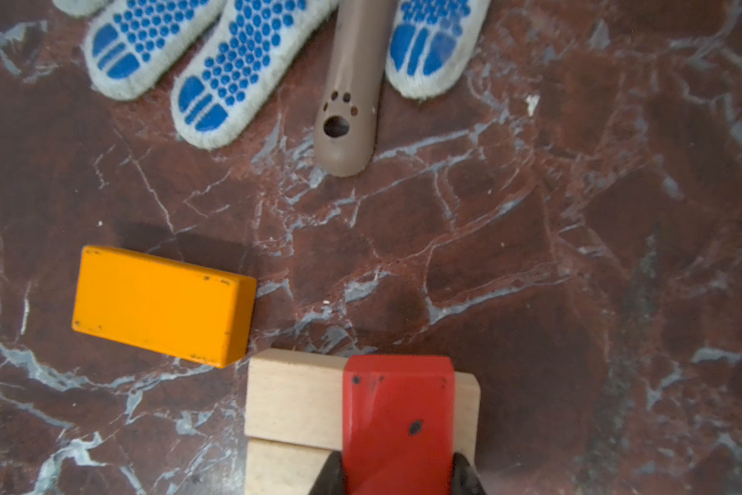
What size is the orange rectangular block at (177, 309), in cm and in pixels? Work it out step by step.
Real size ≈ 6.0 cm
Endpoints: (77, 287), (249, 325)
Apparent size = √((249 - 77)² + (325 - 287)²) = 176 px
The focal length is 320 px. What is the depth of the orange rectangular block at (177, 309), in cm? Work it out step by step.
Distance from the camera = focal length · real size / apparent size = 320 · 6.0 / 176 = 10.9 cm
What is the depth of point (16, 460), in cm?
13.1
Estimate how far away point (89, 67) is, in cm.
11.8
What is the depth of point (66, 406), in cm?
12.8
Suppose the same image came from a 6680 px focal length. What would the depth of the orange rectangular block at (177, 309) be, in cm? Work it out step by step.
Distance from the camera = focal length · real size / apparent size = 6680 · 6.0 / 176 = 227.7 cm
